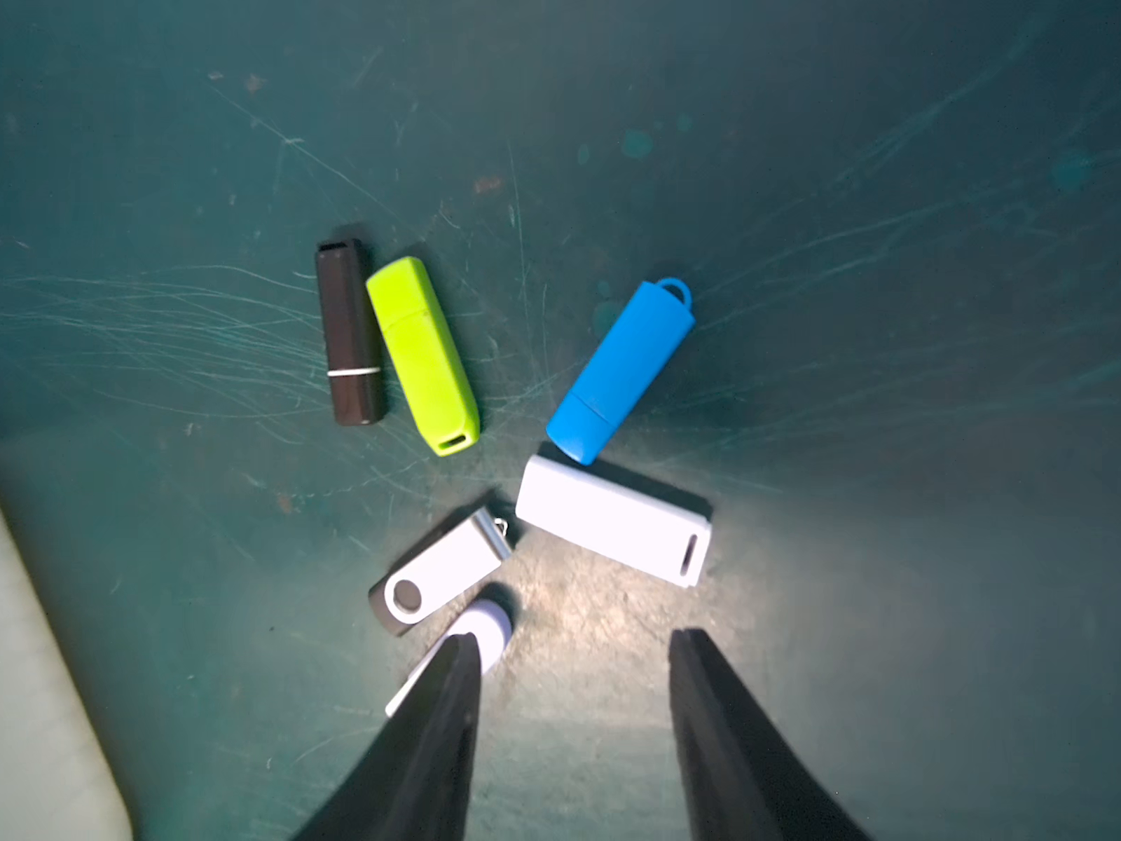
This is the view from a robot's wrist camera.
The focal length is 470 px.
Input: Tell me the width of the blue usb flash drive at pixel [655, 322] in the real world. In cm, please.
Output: 1.8 cm.
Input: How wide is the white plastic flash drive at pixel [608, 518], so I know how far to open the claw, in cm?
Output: 2.1 cm.
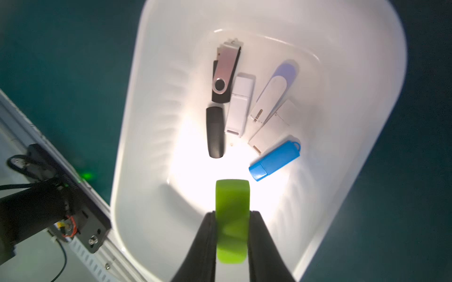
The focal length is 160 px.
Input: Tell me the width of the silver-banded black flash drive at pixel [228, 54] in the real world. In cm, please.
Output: 2.1 cm.
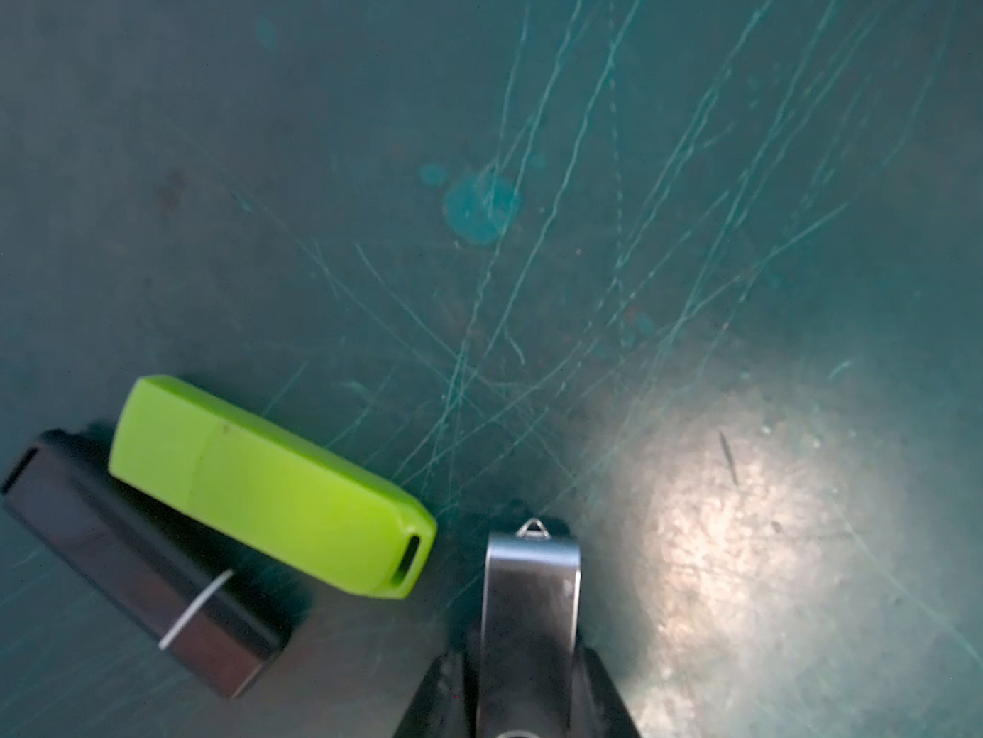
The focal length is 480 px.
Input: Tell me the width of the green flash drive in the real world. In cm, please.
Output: 2.0 cm.
